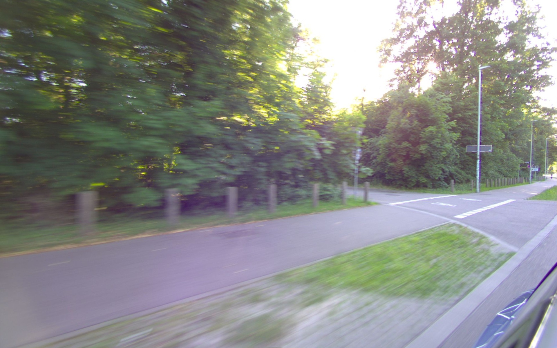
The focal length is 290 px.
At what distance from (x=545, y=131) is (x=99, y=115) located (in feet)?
306

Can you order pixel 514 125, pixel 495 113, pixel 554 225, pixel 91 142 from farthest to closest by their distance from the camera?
pixel 514 125, pixel 495 113, pixel 554 225, pixel 91 142

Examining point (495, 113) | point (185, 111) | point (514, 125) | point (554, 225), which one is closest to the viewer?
point (185, 111)

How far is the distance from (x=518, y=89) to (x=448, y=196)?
20.5m

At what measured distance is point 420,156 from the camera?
2075cm

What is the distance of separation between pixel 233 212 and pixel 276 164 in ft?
8.91

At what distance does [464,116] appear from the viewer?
76.7 ft

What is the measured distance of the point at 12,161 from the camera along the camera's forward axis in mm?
5896

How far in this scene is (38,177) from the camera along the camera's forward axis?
5.67 meters

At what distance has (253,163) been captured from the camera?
363 inches

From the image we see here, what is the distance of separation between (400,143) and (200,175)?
16.1 metres

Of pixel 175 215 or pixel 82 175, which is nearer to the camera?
pixel 82 175

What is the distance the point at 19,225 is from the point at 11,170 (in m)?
1.05

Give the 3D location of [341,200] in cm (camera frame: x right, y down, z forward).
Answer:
(251, 110, 1092)

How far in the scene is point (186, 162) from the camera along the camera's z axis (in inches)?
260

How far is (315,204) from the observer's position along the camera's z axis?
9.69 m

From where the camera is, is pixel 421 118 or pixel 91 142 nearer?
pixel 91 142

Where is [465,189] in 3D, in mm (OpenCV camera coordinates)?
(13398, 1249, 20254)

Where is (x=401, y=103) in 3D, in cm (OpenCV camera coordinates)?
(930, -478, 2120)

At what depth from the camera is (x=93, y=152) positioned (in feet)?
19.4

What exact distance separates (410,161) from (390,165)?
1450mm

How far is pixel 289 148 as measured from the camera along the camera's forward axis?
371 inches

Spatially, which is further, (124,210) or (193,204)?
(193,204)
